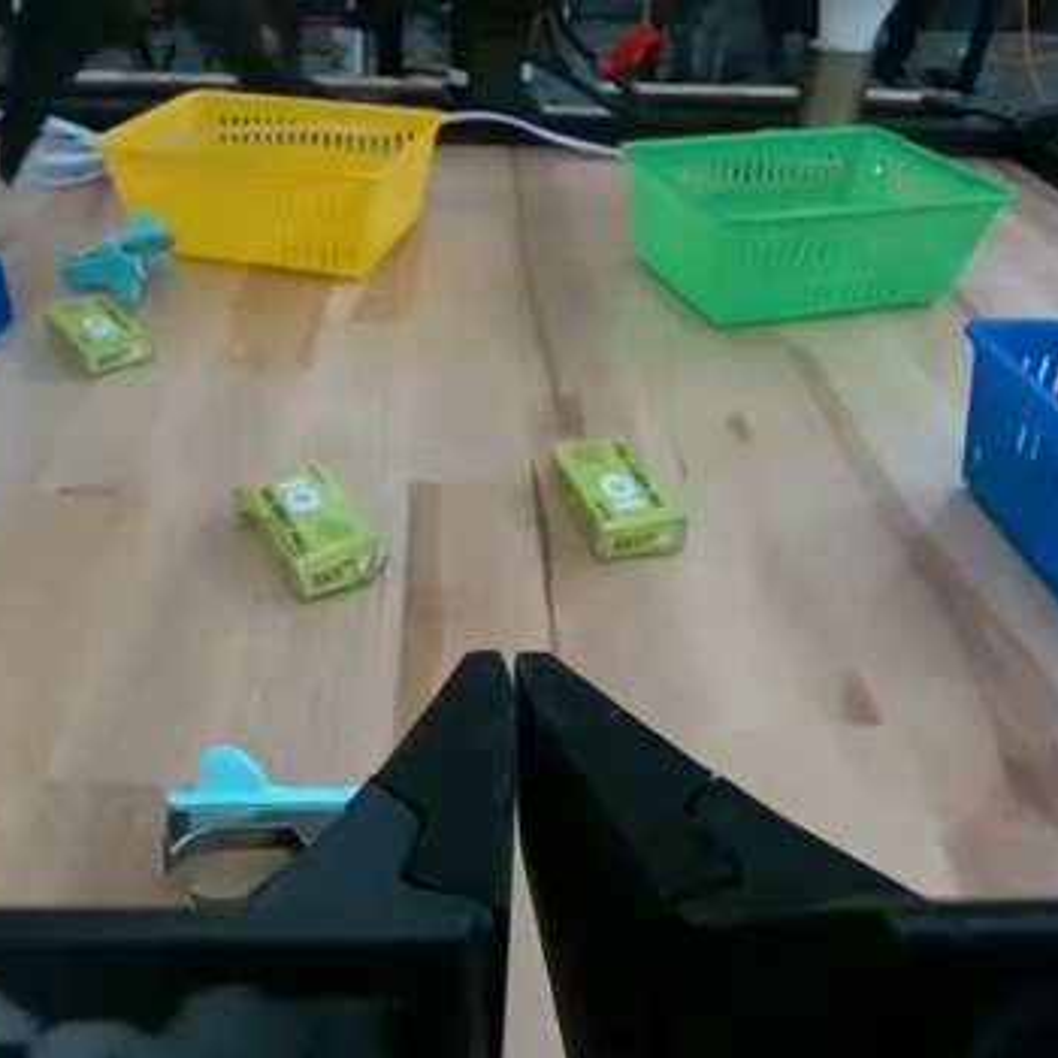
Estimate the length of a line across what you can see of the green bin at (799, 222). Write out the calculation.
Actual size ≈ 16.1 cm
Edges: (636, 236), (998, 209)
Size in the image = √((998 − 636)² + (236 − 209)²) = 363 px
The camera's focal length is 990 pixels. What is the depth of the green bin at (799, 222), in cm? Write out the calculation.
Depth = focal length × actual size / size in the image = 990 × 16.1 / 363 = 43.9 cm
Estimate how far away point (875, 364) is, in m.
0.428
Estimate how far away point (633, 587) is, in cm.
30.6
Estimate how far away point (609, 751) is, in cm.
8.1
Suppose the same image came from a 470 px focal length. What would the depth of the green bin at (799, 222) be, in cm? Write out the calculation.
Depth = focal length × actual size / size in the image = 470 × 16.1 / 363 = 20.8 cm
